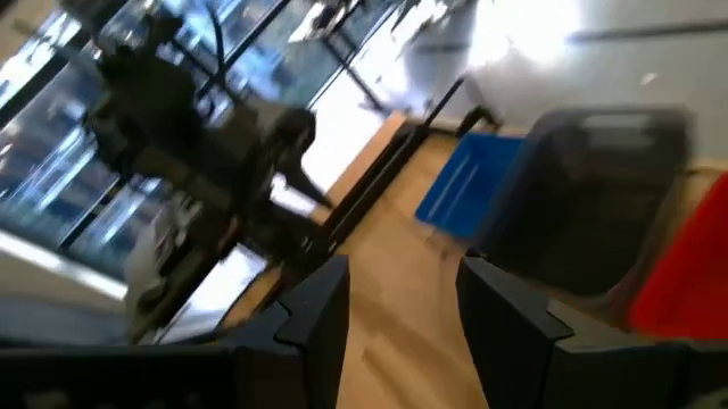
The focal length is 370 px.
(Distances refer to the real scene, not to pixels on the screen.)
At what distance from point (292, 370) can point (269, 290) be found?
792 mm

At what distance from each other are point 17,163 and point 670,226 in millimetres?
4228

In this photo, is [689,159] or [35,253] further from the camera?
[35,253]

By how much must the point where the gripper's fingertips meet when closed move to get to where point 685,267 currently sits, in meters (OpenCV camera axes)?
(0.250, 0.032, 0.194)

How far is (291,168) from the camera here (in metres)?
0.42

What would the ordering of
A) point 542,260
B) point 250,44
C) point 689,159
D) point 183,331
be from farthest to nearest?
point 250,44, point 183,331, point 542,260, point 689,159

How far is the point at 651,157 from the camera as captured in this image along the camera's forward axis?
38.0 cm

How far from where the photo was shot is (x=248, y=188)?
384 mm

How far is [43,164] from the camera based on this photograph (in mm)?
3121

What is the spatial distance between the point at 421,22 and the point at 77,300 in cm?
391.6

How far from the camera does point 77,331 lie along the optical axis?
2.86m

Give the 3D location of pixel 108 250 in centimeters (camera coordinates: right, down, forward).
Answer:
(-247.4, 41.7, 344.8)

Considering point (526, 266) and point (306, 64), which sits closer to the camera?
point (526, 266)

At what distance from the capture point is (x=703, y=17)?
158.9cm

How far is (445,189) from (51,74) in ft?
12.37

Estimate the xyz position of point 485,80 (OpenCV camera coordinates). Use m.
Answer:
(0.716, -0.793, 2.310)

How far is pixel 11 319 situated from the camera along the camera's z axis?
2.62 m

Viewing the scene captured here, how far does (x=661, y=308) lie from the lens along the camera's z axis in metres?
0.30

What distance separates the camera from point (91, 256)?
3411 millimetres

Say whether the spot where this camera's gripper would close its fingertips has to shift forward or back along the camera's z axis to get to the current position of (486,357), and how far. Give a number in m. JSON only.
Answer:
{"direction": "back", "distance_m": 0.025}

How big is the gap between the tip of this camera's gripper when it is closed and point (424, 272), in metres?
0.49

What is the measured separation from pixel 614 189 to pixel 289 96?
3.82 m

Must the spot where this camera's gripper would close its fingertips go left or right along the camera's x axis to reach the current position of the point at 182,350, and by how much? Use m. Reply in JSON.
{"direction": "left", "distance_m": 0.029}

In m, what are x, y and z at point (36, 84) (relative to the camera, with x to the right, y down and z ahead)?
(-2.699, -0.984, 2.952)

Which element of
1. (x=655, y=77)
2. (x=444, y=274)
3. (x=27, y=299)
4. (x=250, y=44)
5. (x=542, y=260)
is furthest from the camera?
(x=250, y=44)

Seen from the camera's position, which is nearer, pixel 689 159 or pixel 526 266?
pixel 689 159

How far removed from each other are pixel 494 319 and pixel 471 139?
53.3 centimetres
